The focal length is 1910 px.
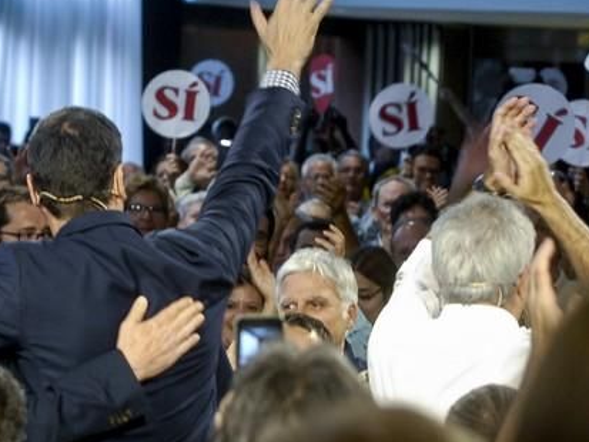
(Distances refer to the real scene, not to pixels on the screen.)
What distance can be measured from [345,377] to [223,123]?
11.4 metres

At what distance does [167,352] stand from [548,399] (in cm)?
219

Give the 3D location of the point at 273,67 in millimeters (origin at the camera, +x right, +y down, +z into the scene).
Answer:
(-43, -312, 3895)

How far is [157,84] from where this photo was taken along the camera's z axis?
38.8 ft

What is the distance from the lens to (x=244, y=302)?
5.74m

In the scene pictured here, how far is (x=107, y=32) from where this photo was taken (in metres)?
16.2

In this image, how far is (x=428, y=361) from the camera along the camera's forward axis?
3.55 metres

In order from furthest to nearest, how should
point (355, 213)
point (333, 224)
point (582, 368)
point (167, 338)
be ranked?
point (355, 213), point (333, 224), point (167, 338), point (582, 368)

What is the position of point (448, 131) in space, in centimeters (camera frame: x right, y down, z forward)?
(189, -110, 2342)

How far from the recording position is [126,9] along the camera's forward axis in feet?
53.9

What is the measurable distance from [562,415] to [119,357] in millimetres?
2216

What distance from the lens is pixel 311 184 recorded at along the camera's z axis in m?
10.4

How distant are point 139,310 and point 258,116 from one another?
66cm

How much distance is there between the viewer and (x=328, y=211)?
8.26 m

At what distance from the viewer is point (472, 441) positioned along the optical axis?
1.43 metres

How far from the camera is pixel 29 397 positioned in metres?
3.34

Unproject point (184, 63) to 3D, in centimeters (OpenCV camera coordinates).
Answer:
(-121, -173, 2107)

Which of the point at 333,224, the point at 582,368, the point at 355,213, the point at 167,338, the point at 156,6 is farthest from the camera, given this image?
the point at 156,6

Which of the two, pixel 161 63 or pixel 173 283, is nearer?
pixel 173 283

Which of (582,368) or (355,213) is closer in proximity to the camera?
(582,368)

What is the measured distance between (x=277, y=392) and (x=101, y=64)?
14200 millimetres

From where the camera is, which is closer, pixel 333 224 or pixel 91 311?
pixel 91 311

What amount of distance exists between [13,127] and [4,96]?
0.30 metres
